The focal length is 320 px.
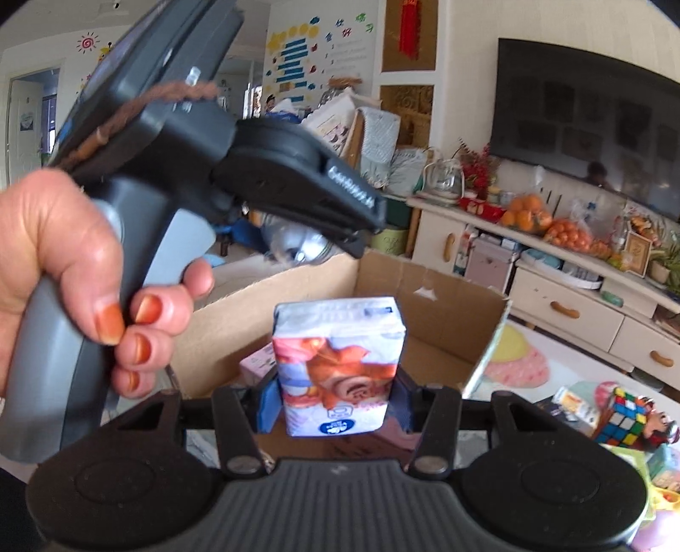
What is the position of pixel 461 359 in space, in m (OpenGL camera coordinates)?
(0.150, -0.075, -0.362)

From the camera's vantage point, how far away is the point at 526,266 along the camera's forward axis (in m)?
1.133

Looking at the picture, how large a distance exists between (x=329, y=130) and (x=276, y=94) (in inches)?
56.33

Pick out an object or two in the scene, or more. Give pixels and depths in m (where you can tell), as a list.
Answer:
- panda bottle [297, 246]
- small printed carton [338, 365]: 0.106 m
- pink packet [255, 367]: 0.265 m

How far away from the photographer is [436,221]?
1387 mm

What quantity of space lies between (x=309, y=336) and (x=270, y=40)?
3186 millimetres

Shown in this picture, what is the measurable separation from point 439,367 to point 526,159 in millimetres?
1339

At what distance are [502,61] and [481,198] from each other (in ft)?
2.428

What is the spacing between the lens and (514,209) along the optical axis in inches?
43.29

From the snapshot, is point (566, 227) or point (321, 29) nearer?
point (566, 227)

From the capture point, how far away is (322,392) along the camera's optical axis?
11.3cm

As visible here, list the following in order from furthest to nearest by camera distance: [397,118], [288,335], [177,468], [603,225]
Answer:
[397,118] > [603,225] > [288,335] > [177,468]

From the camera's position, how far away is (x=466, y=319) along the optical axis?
34.4 cm

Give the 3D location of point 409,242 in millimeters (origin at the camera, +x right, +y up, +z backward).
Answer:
(353, 277, -1530)

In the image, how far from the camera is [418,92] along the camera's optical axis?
4.883 feet

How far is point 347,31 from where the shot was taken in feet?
5.349

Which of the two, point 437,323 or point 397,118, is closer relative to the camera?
point 437,323

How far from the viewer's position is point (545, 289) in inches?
42.62
